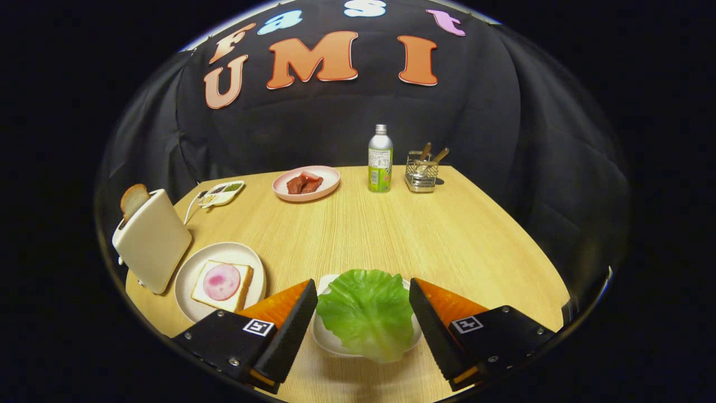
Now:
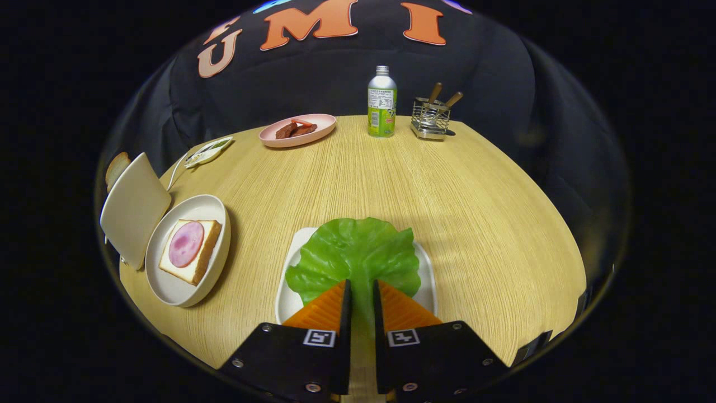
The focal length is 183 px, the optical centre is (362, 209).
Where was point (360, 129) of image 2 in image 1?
[361, 183]
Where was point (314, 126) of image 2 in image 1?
[321, 180]
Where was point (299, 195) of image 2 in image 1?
[317, 248]
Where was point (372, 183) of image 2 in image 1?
[374, 238]
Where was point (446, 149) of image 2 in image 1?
[435, 200]
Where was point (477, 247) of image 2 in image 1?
[455, 284]
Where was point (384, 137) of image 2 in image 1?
[382, 193]
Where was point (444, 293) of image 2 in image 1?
hidden
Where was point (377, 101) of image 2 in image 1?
[377, 161]
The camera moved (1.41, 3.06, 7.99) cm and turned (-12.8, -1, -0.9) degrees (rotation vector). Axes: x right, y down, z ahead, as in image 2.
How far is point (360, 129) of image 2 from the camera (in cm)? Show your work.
Same point in image 1: (361, 183)
Lens distortion: too large to triangulate
Depth ≈ 45.7 cm
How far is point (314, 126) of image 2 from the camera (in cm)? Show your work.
Same point in image 1: (321, 180)
Lens distortion: too large to triangulate
Depth ≈ 44.6 cm
